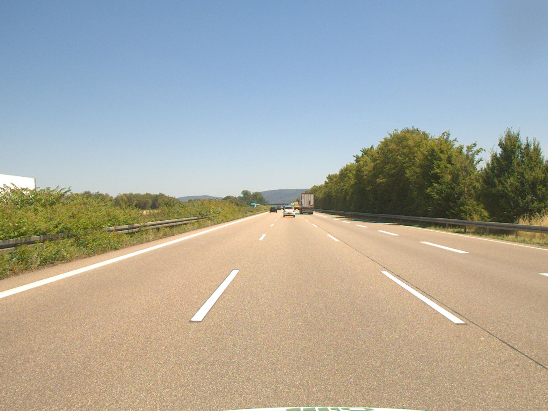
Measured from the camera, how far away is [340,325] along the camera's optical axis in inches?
281

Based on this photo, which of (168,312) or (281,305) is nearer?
(168,312)

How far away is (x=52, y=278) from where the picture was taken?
38.6 feet

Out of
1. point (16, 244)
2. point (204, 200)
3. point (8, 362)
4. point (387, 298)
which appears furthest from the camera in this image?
point (204, 200)

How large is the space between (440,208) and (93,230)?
30.7 meters

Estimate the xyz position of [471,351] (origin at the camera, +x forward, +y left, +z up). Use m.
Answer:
(5.89, -2.13, -1.50)

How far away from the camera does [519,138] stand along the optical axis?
103ft

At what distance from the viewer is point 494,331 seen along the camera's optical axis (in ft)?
22.5

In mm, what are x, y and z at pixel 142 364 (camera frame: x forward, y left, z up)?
(5447, 1272, -1468)

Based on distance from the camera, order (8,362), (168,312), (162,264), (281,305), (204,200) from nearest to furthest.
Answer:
(8,362) → (168,312) → (281,305) → (162,264) → (204,200)

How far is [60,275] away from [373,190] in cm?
6577

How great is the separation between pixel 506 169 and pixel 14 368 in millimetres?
32554

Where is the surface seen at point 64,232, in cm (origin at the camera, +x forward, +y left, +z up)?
(1612, 599, -74)

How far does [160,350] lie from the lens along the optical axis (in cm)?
591

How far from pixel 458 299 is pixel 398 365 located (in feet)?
14.2

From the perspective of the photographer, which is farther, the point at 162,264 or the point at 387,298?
the point at 162,264

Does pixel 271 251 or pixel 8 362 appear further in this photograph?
pixel 271 251

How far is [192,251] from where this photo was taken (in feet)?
62.1

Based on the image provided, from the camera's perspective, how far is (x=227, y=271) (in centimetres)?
1322

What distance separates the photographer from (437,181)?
47.1 m

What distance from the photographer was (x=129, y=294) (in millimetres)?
9724

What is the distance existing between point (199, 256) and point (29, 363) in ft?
38.6

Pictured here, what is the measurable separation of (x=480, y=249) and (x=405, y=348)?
1563cm
